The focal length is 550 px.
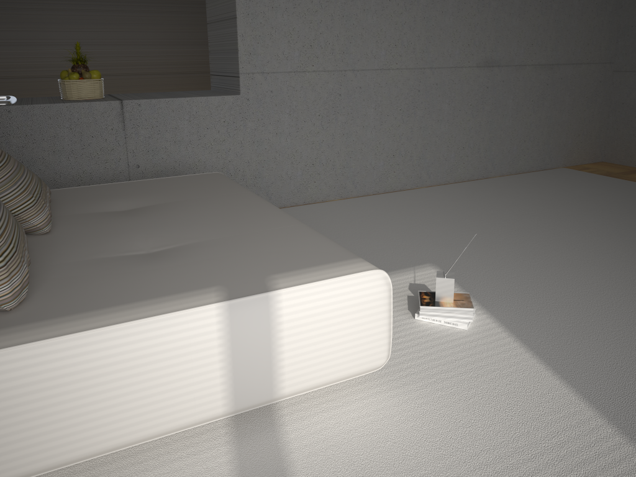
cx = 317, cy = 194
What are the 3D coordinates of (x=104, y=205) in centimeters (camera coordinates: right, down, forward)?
(-121, 6, 309)

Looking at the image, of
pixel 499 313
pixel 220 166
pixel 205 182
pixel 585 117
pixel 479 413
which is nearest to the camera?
pixel 479 413

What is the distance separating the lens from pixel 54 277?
2.07 meters

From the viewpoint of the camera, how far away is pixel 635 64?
20.6 ft

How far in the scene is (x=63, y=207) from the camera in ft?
10.0

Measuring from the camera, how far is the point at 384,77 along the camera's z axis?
5.12 metres

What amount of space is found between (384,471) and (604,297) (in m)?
1.87

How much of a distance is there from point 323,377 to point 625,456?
1.05m

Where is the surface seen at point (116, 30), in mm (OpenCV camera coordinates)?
(-2844, -2312, 7747)

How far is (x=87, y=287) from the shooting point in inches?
77.7

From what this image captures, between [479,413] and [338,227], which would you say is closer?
[479,413]

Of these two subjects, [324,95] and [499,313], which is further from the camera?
[324,95]

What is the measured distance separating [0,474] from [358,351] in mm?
1214

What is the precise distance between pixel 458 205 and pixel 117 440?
3.76 metres

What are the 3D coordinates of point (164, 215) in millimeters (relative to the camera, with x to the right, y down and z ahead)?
(-802, 108, 2874)

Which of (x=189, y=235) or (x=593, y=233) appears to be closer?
(x=189, y=235)

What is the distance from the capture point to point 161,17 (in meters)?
7.98

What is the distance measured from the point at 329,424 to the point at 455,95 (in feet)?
13.8

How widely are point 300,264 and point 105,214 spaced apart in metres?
1.32

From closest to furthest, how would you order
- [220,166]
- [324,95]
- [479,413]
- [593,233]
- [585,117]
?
[479,413]
[593,233]
[220,166]
[324,95]
[585,117]

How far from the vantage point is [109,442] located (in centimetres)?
174

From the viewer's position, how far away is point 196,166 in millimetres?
4499

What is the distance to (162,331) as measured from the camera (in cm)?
174
